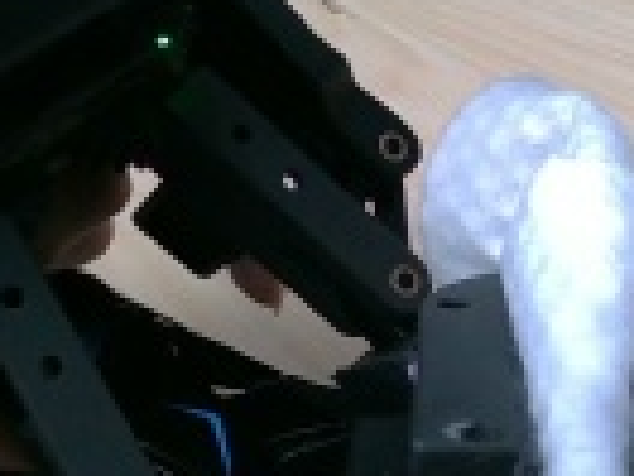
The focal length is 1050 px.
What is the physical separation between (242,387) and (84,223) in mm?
39

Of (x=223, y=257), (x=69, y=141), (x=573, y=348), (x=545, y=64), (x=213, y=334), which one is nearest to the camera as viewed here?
(x=573, y=348)

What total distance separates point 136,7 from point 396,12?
0.833ft

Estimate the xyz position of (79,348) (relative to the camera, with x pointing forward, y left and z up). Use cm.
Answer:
(13.7, 3.0, -1.4)

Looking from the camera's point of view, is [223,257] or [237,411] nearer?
[237,411]

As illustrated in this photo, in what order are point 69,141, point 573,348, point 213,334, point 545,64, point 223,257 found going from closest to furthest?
point 573,348
point 69,141
point 223,257
point 213,334
point 545,64

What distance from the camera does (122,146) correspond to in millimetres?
161

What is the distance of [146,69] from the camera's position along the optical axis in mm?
149

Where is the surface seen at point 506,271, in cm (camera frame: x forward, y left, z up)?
(10.2, -1.9, -0.3)

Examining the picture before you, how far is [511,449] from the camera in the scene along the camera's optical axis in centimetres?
7.4

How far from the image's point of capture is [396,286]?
0.16m

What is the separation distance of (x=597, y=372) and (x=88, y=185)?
0.11 metres

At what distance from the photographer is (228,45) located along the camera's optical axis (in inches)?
6.53

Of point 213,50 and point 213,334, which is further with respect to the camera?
point 213,334

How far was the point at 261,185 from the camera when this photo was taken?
15.6 centimetres

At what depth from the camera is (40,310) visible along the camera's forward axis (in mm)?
138

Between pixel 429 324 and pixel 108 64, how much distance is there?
0.07 m

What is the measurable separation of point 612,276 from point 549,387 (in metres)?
0.01

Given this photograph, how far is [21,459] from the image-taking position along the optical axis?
0.14 m

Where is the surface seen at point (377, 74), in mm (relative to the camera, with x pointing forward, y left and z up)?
(358, -21, 55)

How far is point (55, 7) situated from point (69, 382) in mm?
47

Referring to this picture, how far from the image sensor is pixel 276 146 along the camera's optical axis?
0.519 ft
